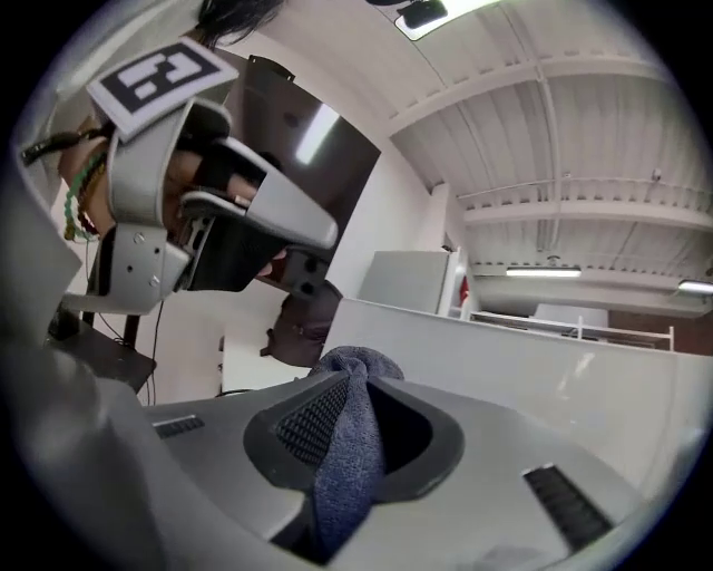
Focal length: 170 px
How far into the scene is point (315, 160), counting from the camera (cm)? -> 46.8 cm or so.
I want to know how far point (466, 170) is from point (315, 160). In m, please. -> It's about 1.940 m.
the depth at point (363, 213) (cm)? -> Around 115.5 cm.
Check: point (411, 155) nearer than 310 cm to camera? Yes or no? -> Yes
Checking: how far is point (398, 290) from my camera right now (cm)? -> The camera is 93.2 cm from point (398, 290).
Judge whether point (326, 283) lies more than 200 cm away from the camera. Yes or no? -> No
